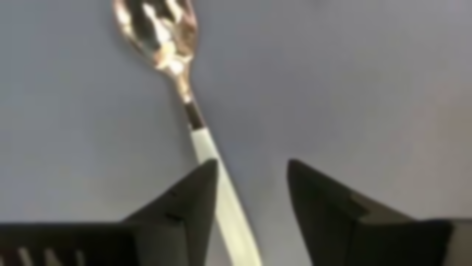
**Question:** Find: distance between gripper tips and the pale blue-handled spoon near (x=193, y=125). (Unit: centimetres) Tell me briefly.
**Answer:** It's 3.6 centimeters.

